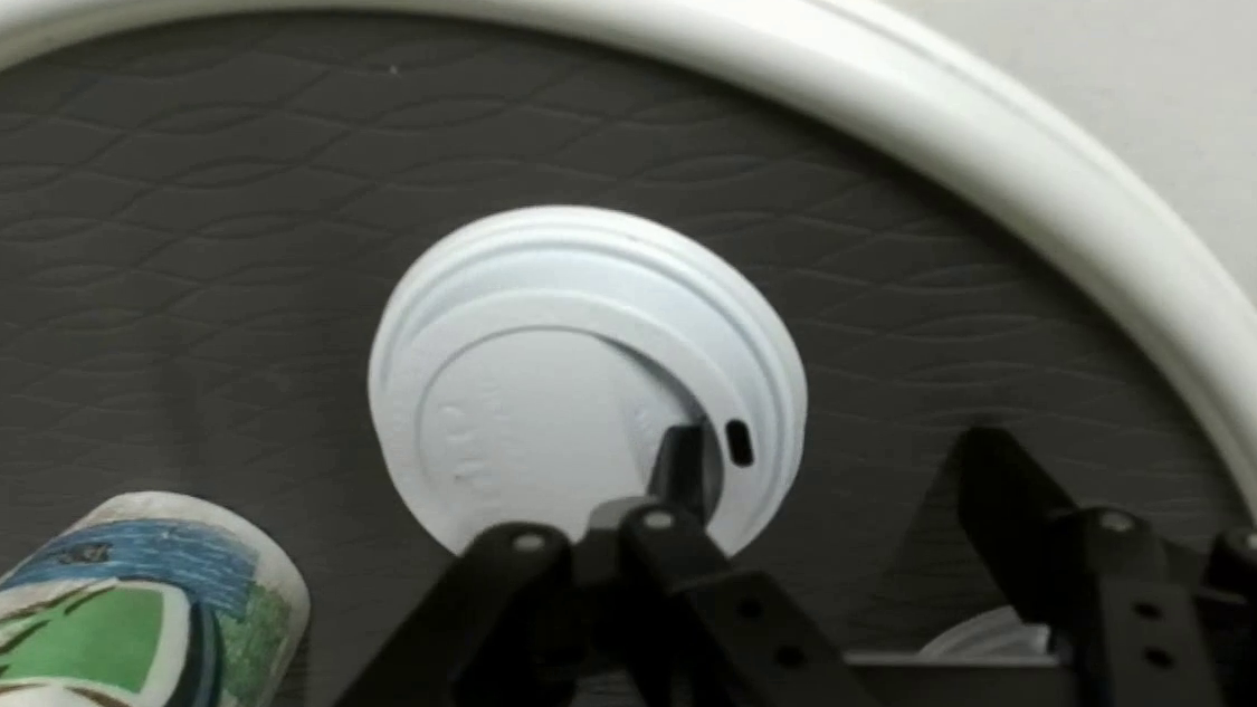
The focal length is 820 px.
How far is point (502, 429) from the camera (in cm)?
15.8
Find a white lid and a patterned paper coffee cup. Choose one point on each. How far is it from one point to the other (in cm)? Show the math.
White lid: at (577, 334), depth ≈ 14.6 cm
Patterned paper coffee cup: at (135, 633), depth ≈ 16.9 cm
Offset in the image plane ≈ 11.1 cm
Depth offset = 16.9 − 14.6 = 2.3 cm
Total distance = √(offset in the image plane² + depth offset²) = √(11.1² + 2.3²) = 11.3 cm
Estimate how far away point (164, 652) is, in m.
0.170
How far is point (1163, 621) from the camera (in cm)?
9.4
